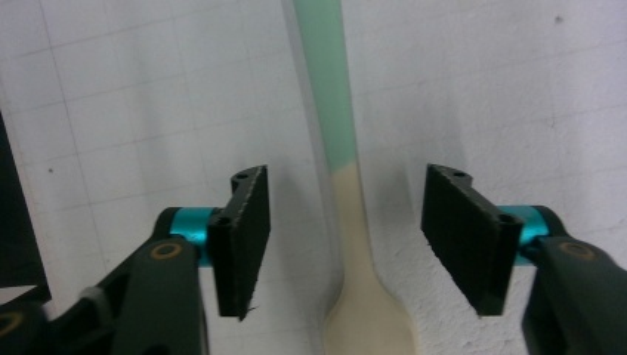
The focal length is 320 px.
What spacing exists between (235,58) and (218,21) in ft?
0.046

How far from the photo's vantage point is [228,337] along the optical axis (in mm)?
121

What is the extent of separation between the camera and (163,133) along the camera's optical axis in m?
0.115

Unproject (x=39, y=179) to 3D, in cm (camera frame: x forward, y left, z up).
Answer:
(12.1, 10.4, -0.1)

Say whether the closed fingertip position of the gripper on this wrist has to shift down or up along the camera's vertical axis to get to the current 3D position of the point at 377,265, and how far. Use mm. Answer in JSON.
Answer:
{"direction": "down", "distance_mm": 25}

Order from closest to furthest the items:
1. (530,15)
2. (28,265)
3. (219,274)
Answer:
(219,274)
(530,15)
(28,265)

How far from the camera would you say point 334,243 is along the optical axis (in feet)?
0.374

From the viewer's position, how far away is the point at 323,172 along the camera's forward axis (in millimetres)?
112

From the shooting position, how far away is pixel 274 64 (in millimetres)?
110

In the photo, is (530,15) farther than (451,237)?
Yes

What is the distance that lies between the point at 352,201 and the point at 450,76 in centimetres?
5.3

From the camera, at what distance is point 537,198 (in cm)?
10.6

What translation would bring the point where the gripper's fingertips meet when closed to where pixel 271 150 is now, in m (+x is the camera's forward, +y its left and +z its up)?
(0.000, 0.024, 0.016)

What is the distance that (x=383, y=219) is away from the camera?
11.2cm

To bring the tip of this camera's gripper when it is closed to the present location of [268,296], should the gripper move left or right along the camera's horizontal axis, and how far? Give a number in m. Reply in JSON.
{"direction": "left", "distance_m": 0.025}

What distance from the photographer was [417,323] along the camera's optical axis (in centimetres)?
11.4

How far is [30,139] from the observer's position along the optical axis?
0.394 feet

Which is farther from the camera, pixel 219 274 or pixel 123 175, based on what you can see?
pixel 123 175

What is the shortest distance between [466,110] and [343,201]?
0.051 m

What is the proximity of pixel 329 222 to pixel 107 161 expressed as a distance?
0.085m

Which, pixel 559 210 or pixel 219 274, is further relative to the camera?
pixel 559 210

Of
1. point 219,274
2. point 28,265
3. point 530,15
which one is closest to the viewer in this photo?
point 219,274

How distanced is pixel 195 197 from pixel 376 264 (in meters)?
0.069

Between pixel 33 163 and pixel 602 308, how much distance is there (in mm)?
169

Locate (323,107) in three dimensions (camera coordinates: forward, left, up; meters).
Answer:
(0.110, -0.003, 0.024)

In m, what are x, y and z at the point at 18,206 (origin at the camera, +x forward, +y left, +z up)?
(0.122, 0.113, -0.011)

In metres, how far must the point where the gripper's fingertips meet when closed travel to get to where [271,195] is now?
0.024
